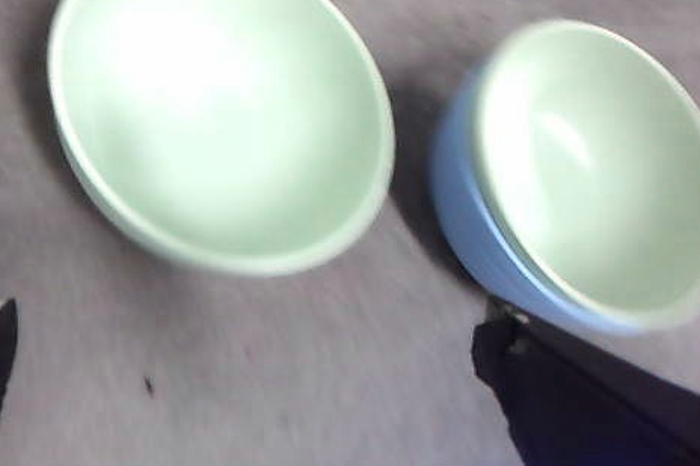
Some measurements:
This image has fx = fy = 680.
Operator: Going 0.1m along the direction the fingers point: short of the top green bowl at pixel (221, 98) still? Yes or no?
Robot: Yes.
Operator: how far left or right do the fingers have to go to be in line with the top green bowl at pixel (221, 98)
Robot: Left: 0.014m.
